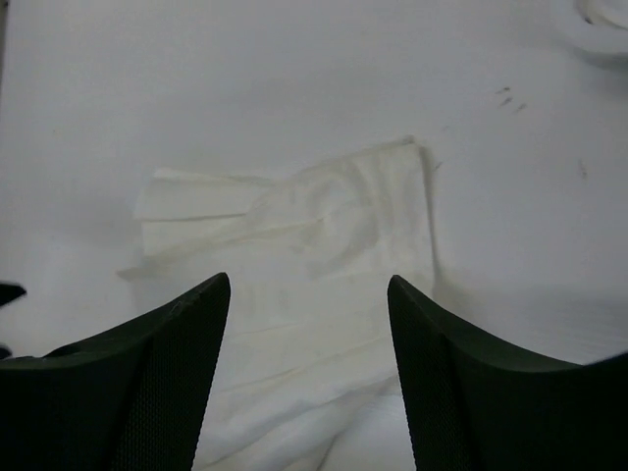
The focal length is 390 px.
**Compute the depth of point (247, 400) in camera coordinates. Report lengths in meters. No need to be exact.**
0.44

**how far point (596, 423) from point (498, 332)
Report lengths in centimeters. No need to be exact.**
33

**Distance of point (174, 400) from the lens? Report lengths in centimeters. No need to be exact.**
10

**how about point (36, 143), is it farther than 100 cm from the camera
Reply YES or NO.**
NO

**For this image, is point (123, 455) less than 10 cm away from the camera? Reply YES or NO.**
YES

